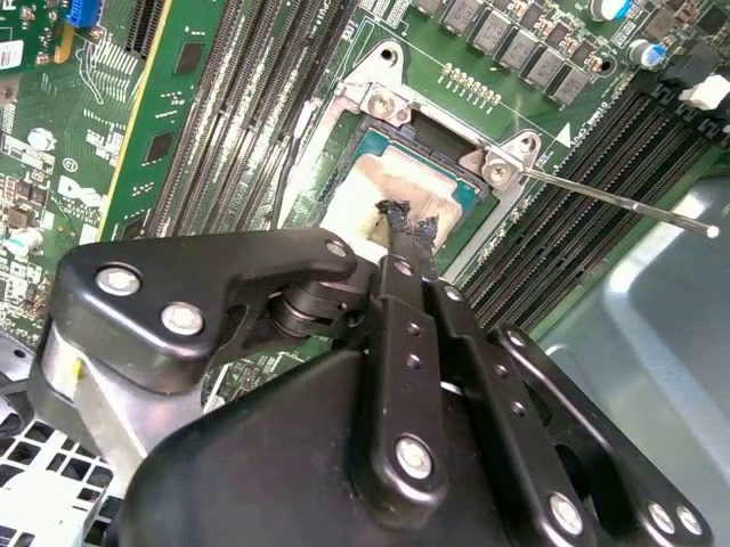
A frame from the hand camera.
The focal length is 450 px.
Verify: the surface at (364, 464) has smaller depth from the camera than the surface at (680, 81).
yes
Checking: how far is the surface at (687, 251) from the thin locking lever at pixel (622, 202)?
roughly 7.0 cm
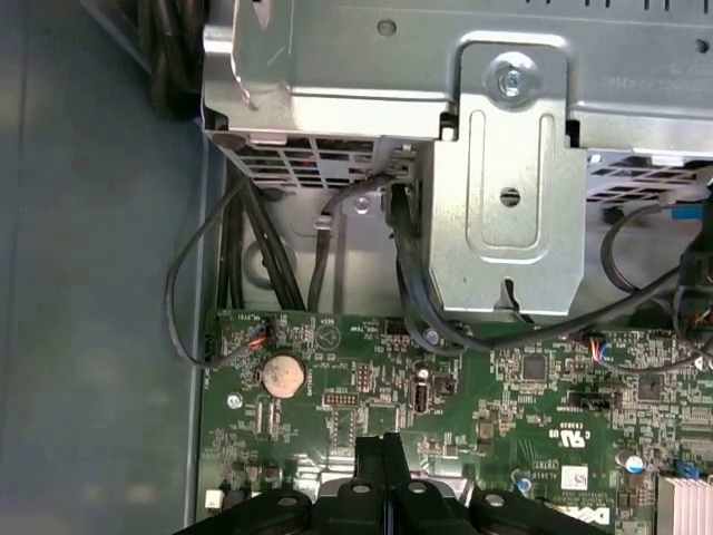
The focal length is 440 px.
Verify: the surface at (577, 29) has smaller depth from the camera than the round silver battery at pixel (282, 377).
yes
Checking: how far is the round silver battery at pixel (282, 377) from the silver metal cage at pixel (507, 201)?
roughly 13.1 cm
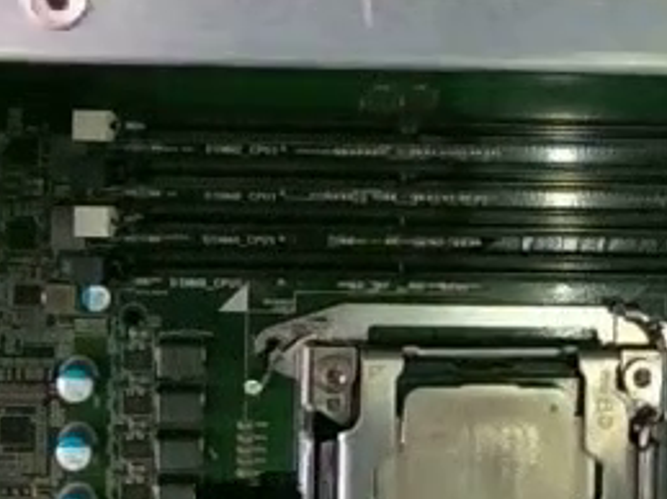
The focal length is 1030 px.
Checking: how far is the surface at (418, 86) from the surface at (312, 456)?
roughly 8.6 cm
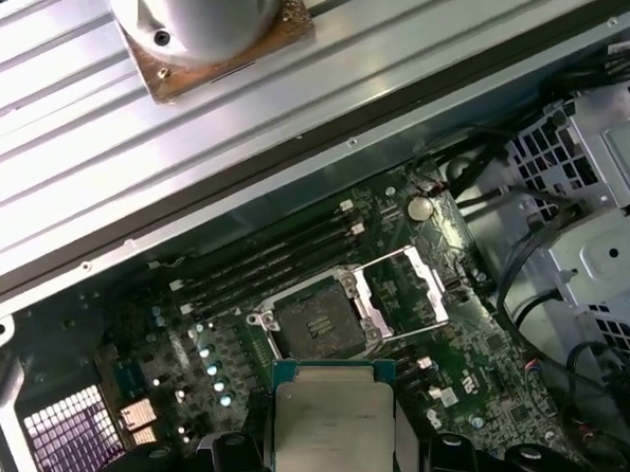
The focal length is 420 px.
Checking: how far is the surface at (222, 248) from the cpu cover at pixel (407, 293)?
roughly 15.4 cm
